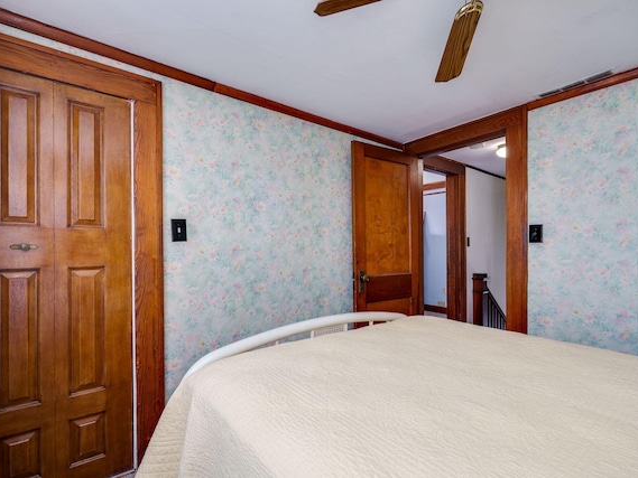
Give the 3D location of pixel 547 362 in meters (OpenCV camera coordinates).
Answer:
(0.79, 0.43, 1.16)

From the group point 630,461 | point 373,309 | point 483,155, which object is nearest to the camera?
point 630,461

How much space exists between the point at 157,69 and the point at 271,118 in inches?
29.5

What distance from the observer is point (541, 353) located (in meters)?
1.26

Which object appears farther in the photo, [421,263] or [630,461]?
[421,263]

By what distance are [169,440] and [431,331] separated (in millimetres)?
1140

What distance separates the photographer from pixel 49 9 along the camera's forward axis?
1.36 meters

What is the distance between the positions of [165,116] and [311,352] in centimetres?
149

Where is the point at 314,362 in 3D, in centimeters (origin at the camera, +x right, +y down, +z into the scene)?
(-2, 43, 114)

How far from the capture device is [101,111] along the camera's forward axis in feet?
5.32

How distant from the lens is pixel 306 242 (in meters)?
2.46

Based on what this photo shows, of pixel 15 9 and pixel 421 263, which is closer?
pixel 15 9

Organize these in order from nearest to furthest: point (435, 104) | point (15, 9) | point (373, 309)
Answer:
point (15, 9) → point (435, 104) → point (373, 309)

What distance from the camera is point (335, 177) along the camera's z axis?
8.78ft

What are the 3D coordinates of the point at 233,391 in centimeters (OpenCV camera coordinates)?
(-24, 43, 91)

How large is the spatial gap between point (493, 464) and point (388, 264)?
2.32m

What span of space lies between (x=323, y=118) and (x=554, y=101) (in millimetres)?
1554

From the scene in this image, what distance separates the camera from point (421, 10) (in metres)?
1.37

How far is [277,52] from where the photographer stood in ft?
5.49

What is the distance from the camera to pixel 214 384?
3.19ft

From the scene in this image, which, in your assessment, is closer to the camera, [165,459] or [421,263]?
[165,459]

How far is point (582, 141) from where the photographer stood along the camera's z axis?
2.10m

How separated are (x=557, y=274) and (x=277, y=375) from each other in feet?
6.77
